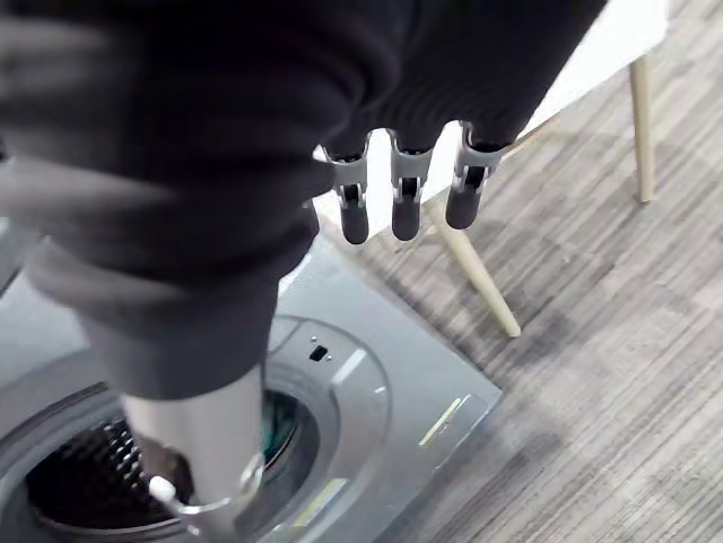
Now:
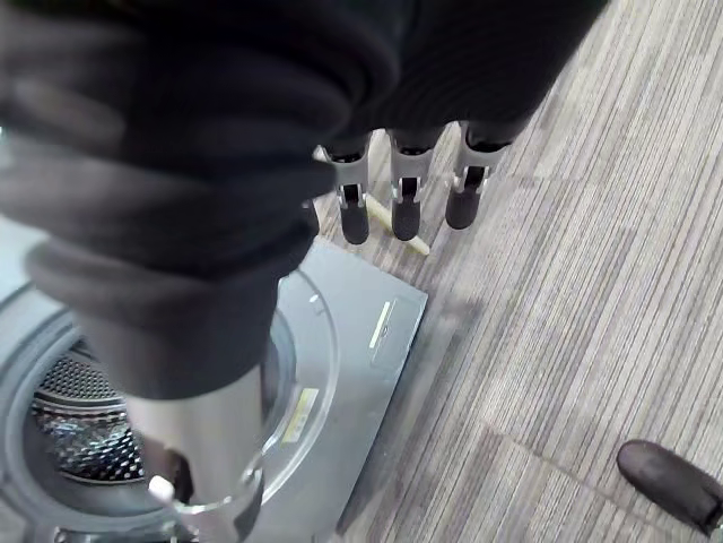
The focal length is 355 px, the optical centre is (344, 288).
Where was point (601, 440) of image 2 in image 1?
out of view
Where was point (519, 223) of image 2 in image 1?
[652, 353]
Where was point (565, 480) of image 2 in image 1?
out of view
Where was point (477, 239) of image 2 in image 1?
[588, 347]
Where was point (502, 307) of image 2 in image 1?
[594, 450]
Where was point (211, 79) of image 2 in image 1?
on the gripper
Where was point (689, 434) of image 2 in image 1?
out of view
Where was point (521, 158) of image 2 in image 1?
[682, 268]
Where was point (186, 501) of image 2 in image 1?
on the gripper
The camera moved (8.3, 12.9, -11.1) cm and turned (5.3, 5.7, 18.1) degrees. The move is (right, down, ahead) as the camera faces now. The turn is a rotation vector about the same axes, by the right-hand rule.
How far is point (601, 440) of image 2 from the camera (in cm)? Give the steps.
Same point in image 1: out of view, so can't triangulate
Depth ≈ 48.8 cm
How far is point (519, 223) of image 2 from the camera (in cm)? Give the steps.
Same point in image 1: (652, 353)
Lens distortion: small
With the camera's turn undone = (652, 353) rotated by (-5.3, -5.7, -18.1) degrees = (607, 293)
Shift in x = 607 − 519 = 88 px
Pixels from centre = 607 − 344 = 263 px
Depth = (focal length × move right − pixels from centre × move ahead) / shift = (355 × 8.3 − 263 × (-11.1)) / 88 = (2946.5 − (-2919.3)) / 88 = 5865.8 / 88 = 66.7 cm
